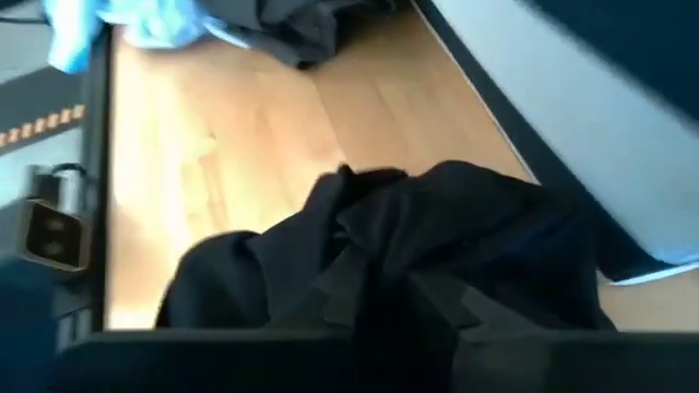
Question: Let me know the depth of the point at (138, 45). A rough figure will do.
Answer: Depth: 351mm.

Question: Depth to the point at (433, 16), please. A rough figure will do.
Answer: It's roughly 302mm from the lens.

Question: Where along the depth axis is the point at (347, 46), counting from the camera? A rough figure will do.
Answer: The depth is 315mm.

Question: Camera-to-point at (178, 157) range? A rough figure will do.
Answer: The point at (178, 157) sits about 292mm away.

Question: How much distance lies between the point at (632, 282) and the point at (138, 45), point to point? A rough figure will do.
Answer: Straight line: 443mm.

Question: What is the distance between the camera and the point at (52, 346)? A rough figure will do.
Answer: About 230mm.

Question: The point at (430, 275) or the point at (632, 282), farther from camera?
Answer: Looks like the point at (632, 282).

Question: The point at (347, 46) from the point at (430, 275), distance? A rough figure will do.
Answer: My estimate is 280mm.

